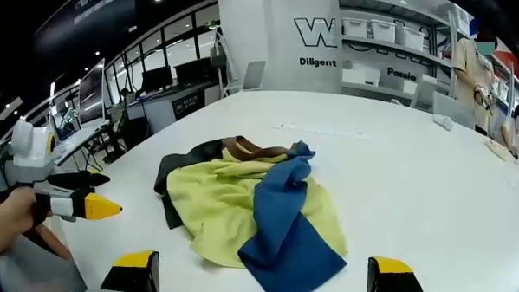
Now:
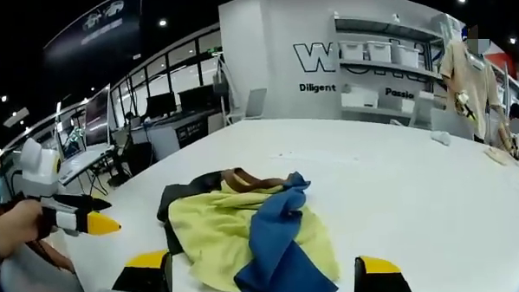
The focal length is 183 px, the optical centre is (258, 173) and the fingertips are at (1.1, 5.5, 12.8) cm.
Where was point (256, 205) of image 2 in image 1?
[259, 175]
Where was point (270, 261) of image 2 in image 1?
[277, 234]
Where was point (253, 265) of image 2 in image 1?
[258, 238]
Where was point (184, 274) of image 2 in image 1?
[184, 249]
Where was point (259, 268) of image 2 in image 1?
[264, 241]
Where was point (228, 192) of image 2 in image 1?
[230, 161]
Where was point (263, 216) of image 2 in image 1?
[268, 186]
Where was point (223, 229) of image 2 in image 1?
[225, 199]
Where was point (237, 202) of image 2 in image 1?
[240, 171]
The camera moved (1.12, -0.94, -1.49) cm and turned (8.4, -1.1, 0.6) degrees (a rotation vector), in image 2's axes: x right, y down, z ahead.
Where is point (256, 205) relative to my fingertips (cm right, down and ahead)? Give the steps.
In image 1: (259, 175)
Lens distortion: small
Corrected for the turn = (259, 175) rotated by (-8.4, 1.1, -0.6) degrees = (263, 202)
Parallax in x = 263 − 256 = 7 px, too small to triangulate
Estimated depth ≈ 32.2 cm
Right of the camera = (x − centre x) × depth ÷ focal length = (256 − 258) × 32.2 ÷ 183 = -0.4 cm
Down from the camera = (y − centre y) × depth ÷ focal length = (205 − 173) × 32.2 ÷ 183 = 5.6 cm
Offset = (right, down, depth) − fingertips = (-0.4, 5.6, 32.2) − (1.1, 5.5, 12.8) = (-1.5, 0.1, 19.4) cm
If I closed now, would that point be between the fingertips? no
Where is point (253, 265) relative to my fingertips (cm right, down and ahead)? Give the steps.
In image 1: (258, 238)
Lens distortion: small
Corrected for the turn = (258, 238) rotated by (-8.4, 1.1, -0.6) degrees = (263, 270)
Parallax in x = 263 − 253 = 10 px
Pixels from centre = 263 − 258 = 5 px
Depth = (focal length × move right − pixels from centre × move ahead) ÷ parallax = (183 × 1.12 − 5 × (-1.49)) ÷ 10 = (204.96 − (-7.45)) ÷ 10 = 212.41 ÷ 10 = 21.2 cm
Right of the camera ≈ -0.6 cm
Down from the camera ≈ 11.7 cm
Offset = (right, down, depth) − fingertips = (-0.6, 11.7, 21.2) − (1.1, 5.5, 12.8) = (-1.7, 6.2, 8.4) cm
If I closed now, would that point be between the fingertips? no
